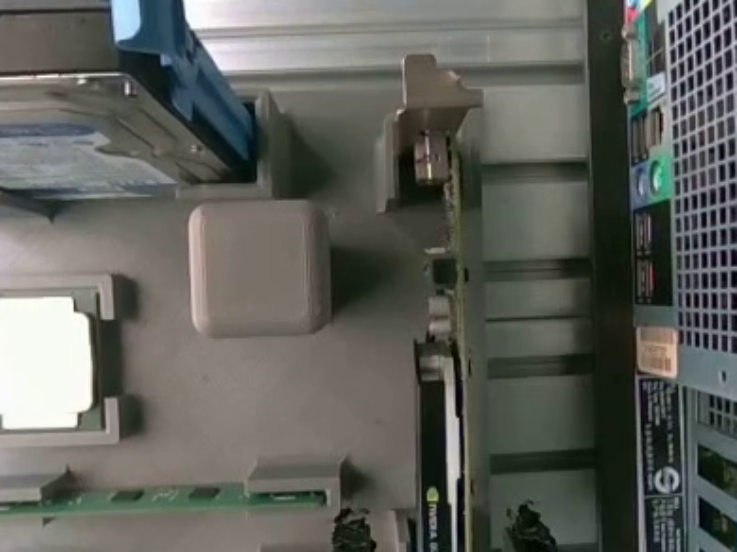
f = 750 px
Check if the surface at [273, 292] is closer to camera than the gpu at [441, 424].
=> yes
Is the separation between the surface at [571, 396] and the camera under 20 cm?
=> no
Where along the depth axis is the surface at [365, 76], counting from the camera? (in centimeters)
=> 30.8 cm
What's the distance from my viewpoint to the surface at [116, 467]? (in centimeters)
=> 29.8 cm
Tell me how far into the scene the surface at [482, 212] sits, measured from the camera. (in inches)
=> 12.0 in
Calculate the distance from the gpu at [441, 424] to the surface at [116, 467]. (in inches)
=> 5.8 in
